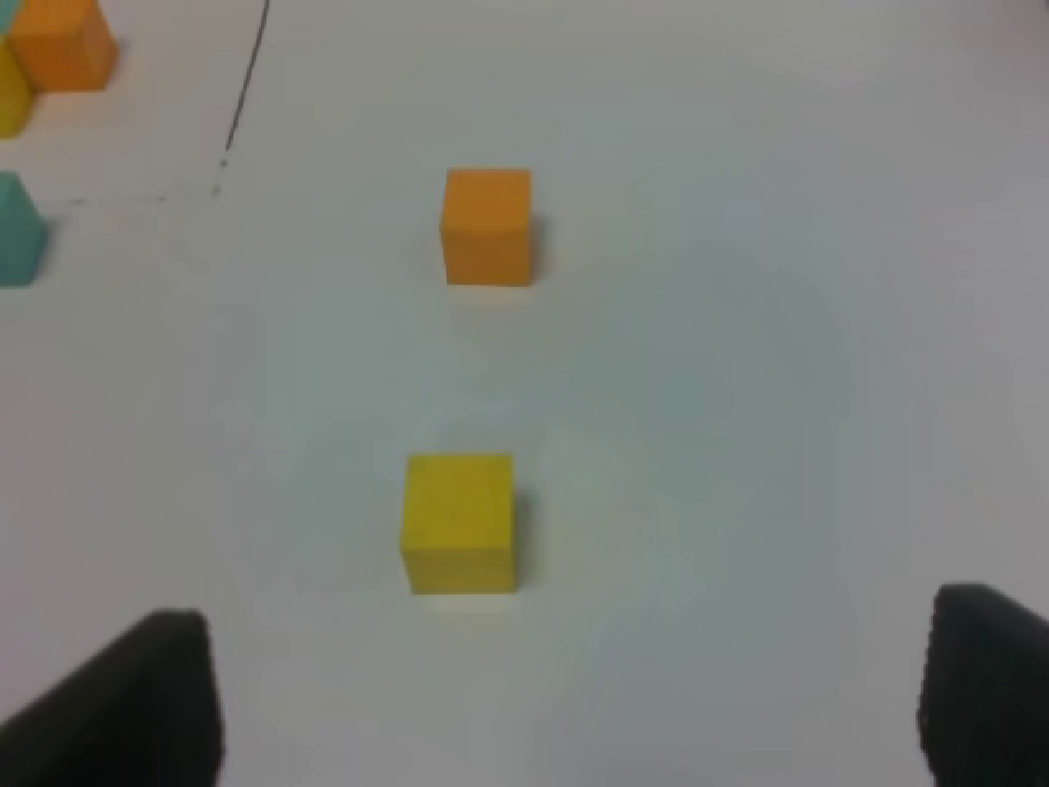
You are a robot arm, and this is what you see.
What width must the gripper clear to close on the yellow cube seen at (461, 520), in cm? 4.0 centimeters
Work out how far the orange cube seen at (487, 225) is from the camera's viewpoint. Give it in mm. 434 millimeters
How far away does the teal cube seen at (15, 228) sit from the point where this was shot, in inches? 17.7 inches
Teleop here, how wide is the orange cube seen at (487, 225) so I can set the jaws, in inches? 1.6 inches
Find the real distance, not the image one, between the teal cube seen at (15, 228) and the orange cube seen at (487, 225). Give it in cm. 21.1 centimeters
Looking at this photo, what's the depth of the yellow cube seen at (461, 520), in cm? 35.2 centimeters
